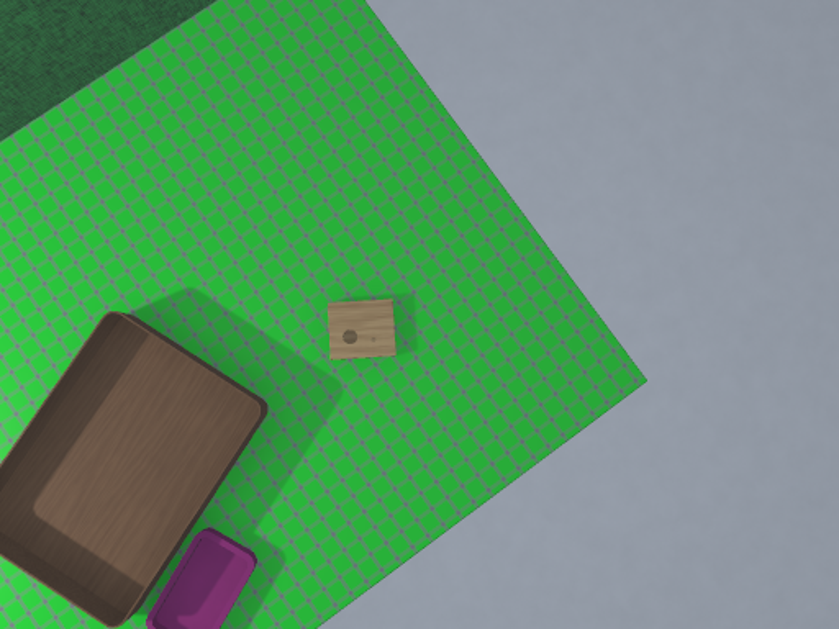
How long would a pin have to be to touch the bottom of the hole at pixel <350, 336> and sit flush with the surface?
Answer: 0.9cm
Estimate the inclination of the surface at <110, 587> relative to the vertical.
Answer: 90 deg
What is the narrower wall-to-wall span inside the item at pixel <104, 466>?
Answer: 22.5cm
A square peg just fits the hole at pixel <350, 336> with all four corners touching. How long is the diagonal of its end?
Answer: 1.9cm
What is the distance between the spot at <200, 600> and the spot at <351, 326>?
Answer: 38.8cm
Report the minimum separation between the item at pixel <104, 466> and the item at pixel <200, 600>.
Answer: 1.0cm
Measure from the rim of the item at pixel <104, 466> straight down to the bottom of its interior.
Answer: 4.3cm
